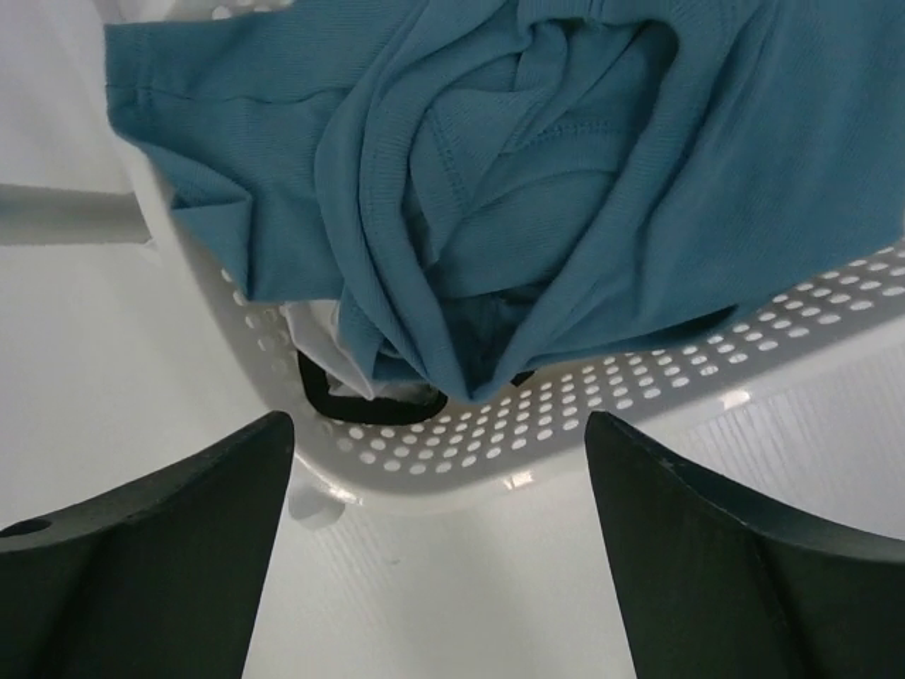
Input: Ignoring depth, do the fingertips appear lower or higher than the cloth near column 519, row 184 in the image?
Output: In the image, the fingertips appear lower than the cloth near column 519, row 184.
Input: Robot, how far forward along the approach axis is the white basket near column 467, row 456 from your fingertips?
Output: 0.035 m along the approach axis.
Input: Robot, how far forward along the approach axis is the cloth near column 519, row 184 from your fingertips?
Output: 0.095 m along the approach axis.
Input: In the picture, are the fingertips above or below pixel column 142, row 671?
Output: The fingertips appear above pixel column 142, row 671 in the picture.
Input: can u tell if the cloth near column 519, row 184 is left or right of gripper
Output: That's right.
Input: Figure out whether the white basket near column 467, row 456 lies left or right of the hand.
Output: The answer is right.
